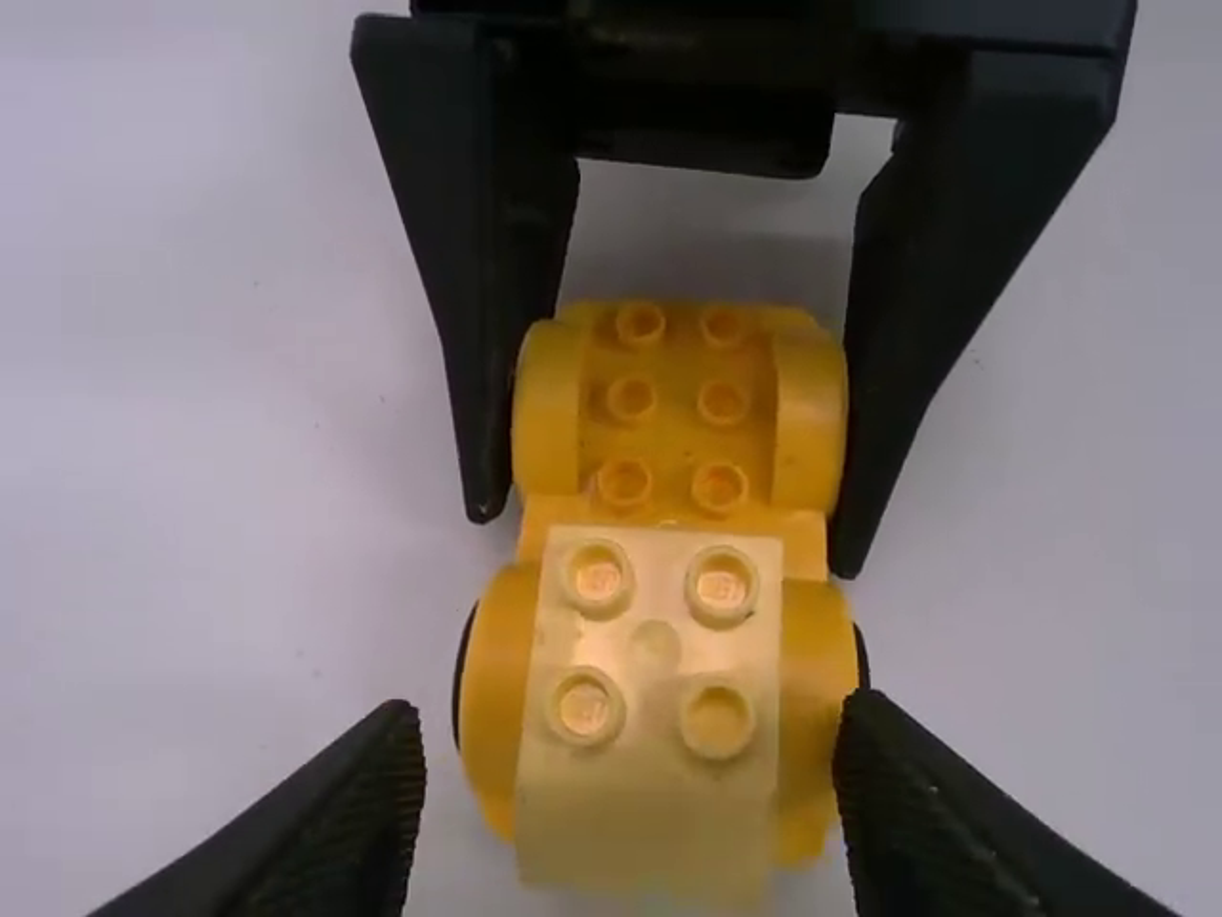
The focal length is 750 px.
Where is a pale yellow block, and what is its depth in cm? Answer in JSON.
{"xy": [652, 820], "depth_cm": 8.9}
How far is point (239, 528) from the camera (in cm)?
15.2
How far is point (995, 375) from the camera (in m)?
0.155
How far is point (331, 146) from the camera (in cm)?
19.8
